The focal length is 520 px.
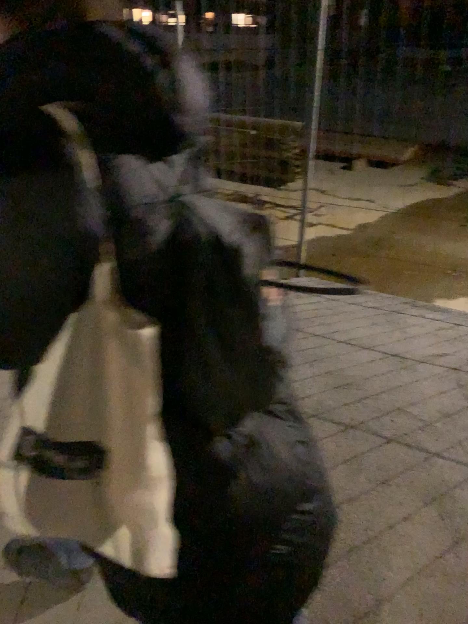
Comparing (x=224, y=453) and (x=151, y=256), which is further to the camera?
(x=224, y=453)

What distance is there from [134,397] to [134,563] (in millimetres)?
278

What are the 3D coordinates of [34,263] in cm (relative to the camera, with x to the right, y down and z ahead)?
(-25, -5, 66)

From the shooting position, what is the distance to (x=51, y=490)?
0.75 metres

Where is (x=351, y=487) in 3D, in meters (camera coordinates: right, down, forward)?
(0.41, 0.63, 1.80)

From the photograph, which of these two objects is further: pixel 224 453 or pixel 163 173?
pixel 224 453

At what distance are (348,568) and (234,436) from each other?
0.88 m

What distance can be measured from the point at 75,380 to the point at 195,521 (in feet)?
1.13

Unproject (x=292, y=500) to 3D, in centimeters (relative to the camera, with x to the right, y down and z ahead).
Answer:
(11, 37, 97)

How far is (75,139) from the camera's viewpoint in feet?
2.19

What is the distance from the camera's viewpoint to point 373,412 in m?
2.18

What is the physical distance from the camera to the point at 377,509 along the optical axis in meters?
1.71

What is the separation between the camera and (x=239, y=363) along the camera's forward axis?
2.81ft

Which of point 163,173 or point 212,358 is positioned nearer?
point 163,173

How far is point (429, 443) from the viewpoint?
1.99m

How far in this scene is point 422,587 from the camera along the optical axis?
1459 millimetres

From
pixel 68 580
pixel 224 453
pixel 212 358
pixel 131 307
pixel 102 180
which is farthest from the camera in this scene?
pixel 68 580

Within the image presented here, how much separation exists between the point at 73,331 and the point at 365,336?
2.24m

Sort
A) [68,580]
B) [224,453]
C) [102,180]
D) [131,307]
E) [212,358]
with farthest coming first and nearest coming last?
[68,580], [224,453], [212,358], [131,307], [102,180]

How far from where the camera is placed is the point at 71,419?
2.38 ft

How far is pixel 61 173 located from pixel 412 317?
8.52ft

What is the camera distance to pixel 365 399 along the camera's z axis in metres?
2.26

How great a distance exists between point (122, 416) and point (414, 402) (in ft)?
5.85
